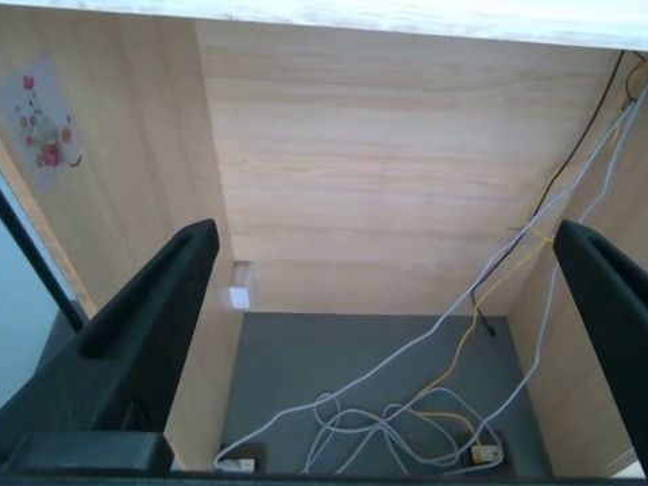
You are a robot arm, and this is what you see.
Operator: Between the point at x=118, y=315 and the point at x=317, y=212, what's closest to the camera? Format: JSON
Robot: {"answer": "point at x=118, y=315"}
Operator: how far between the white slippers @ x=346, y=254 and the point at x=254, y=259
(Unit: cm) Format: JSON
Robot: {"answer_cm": null}
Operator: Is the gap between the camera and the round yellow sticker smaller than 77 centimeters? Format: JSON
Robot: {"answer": null}
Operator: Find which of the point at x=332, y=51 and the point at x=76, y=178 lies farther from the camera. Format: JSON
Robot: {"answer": "point at x=332, y=51"}
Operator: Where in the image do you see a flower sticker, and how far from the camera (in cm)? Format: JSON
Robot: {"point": [41, 115], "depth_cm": 35.7}
